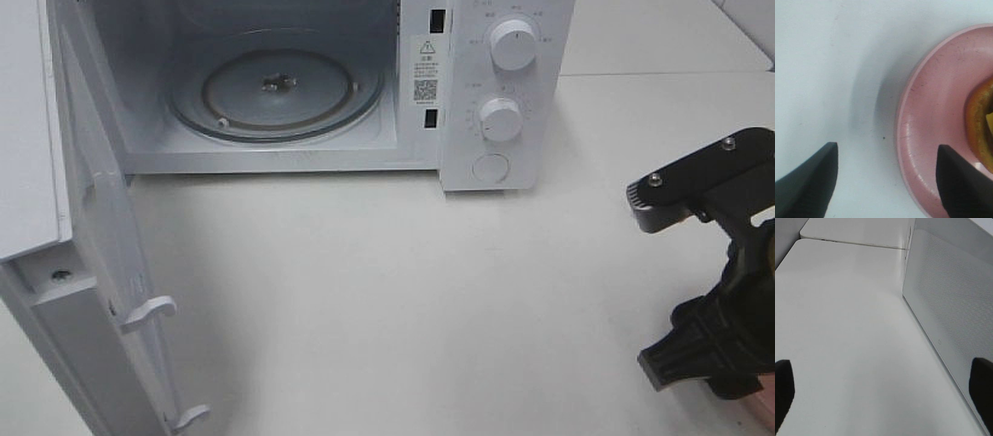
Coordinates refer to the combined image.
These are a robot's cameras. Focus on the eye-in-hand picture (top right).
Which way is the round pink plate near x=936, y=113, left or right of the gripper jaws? right
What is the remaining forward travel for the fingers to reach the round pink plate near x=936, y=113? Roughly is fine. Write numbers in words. nine centimetres
